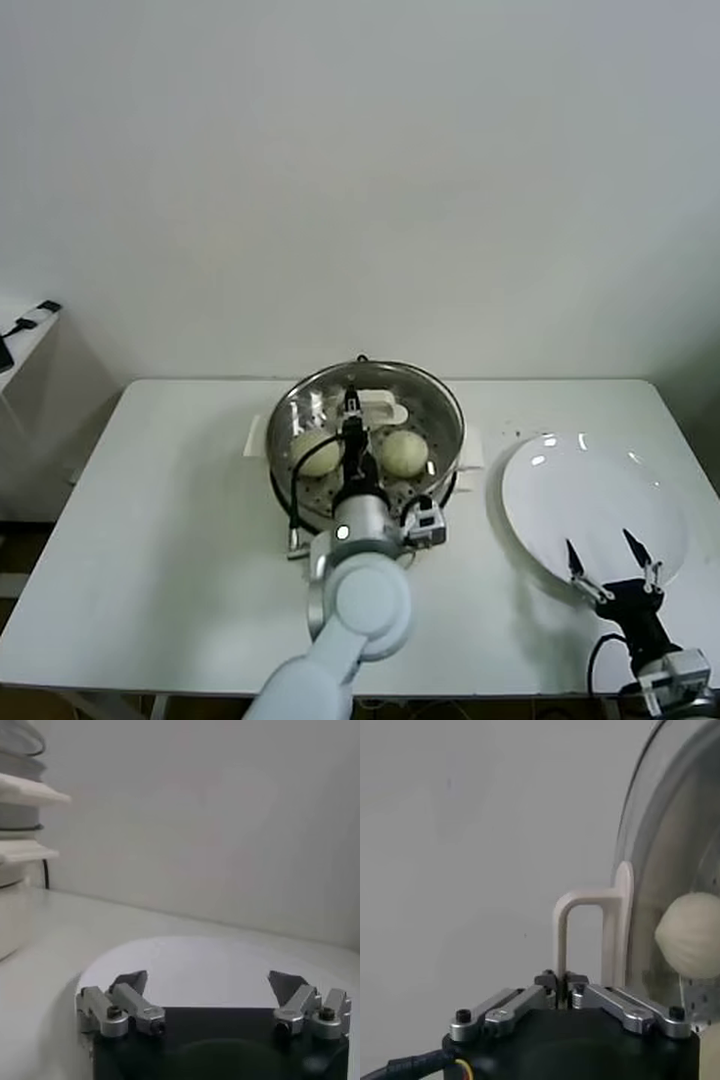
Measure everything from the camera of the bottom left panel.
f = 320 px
### How far back from the lens is the spot at x=149, y=737?
[A] 58.2 centimeters [B] 258.6 centimeters [C] 27.6 centimeters [D] 122.6 centimeters
[A] 58.2 centimeters

### How far is the spot at x=111, y=808 from where the picture was taken?
[A] 61.9 centimeters [B] 39.5 centimeters
[A] 61.9 centimeters

### What's the 3D distance the spot at x=149, y=737 to the spot at x=303, y=914?
[A] 43.9 centimeters [B] 200.4 centimeters [C] 428.3 centimeters [D] 93.8 centimeters
[A] 43.9 centimeters

### The spot at x=38, y=995 or the spot at x=265, y=813: which one is farther away from the camera?
[A] the spot at x=38, y=995 [B] the spot at x=265, y=813
[B] the spot at x=265, y=813

### What depth would a depth sensor at the camera report for the spot at x=98, y=795?
[A] 39.1 centimeters [B] 61.8 centimeters
[B] 61.8 centimeters

### Give the depth of the spot at x=303, y=914 relative to the camera.
[A] 61.6 centimeters [B] 16.7 centimeters [C] 32.1 centimeters [D] 118.2 centimeters
[A] 61.6 centimeters

### What is the distance between the spot at x=108, y=935 and the spot at x=98, y=795, measured point to point?
[A] 13.9 centimeters [B] 20.0 centimeters [C] 28.7 centimeters
[C] 28.7 centimeters

